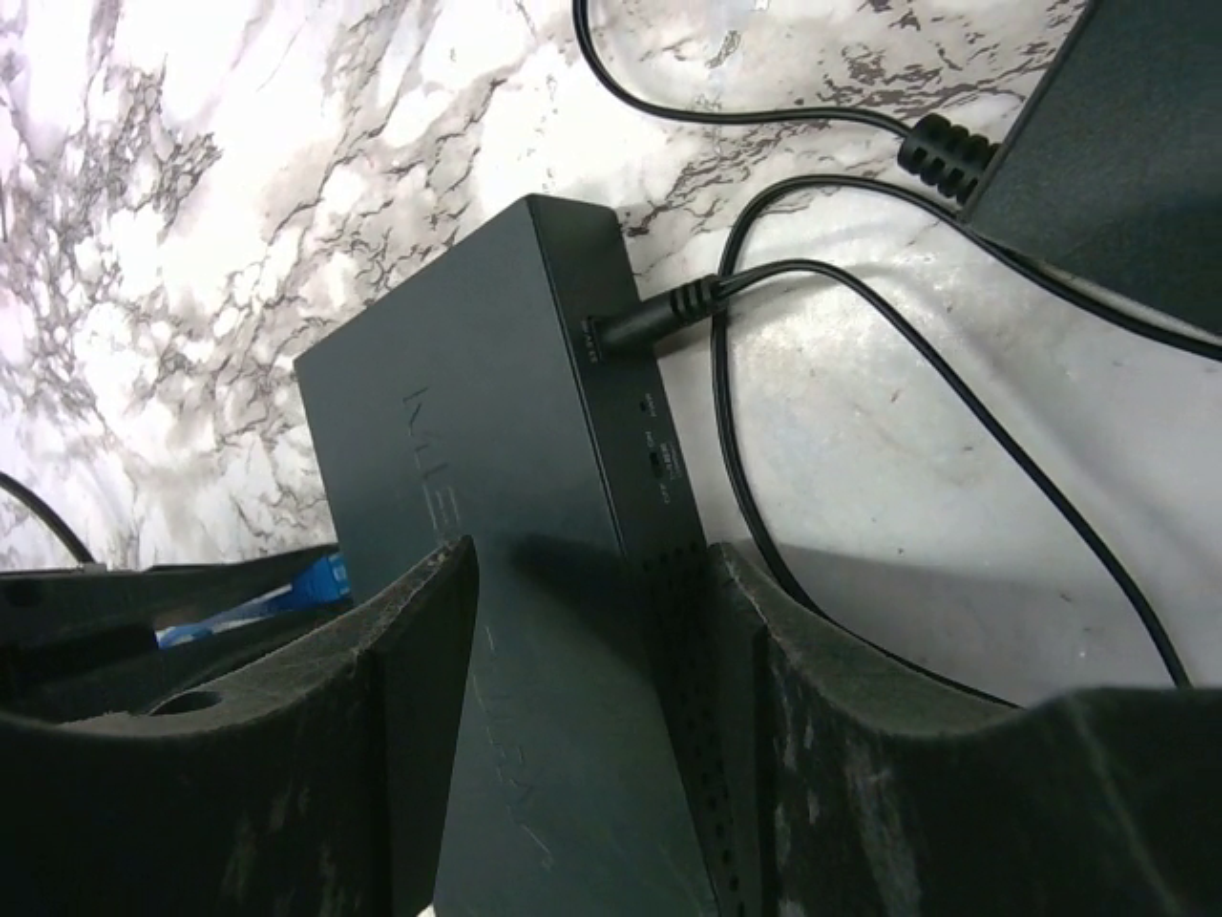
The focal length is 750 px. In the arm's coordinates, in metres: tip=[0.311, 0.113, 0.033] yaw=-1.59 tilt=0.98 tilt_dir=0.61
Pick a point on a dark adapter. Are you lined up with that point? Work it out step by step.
Dark adapter: pixel (468, 411)
Going straight down, the gripper lands at: (587, 562)
Offset right in the image ≈ -0.026 m
Offset up in the image ≈ 0.030 m
Image right, in the arm's axes = (cos(yaw), sin(yaw)) = (cos(-1.59), sin(-1.59)) = (-0.019, -1.000)
Image up, in the arm's axes = (-sin(yaw), cos(yaw)) = (1.000, -0.019)
Move = offset right × image right + offset up × image up = -0.026 × (-0.019, -1.000) + 0.030 × (1.000, -0.019) = (0.030, 0.025) m
Target = tip + move = (0.311, 0.113) + (0.030, 0.025) = (0.341, 0.138) m
Distance to move = √(0.030² + 0.025²) = 0.039 m
Lined up (within 0.02 m)? 0.039 ≥ 0.02, so no
